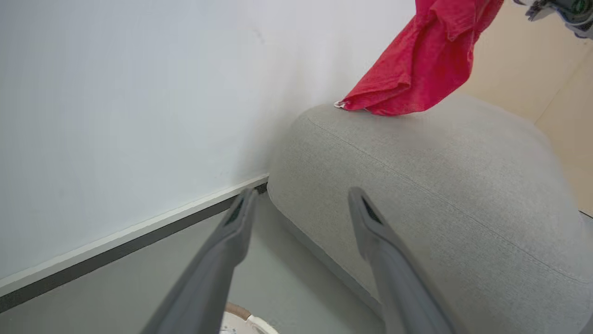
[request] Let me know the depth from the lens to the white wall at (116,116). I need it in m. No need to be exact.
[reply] 0.34
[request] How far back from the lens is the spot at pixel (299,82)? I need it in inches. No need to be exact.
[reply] 23
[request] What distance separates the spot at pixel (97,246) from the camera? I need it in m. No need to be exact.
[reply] 0.41
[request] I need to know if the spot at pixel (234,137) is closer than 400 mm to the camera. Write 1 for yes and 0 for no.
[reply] 0
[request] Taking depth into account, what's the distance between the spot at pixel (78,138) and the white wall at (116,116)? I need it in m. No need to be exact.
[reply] 0.06
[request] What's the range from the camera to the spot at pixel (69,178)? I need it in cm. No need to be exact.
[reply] 33
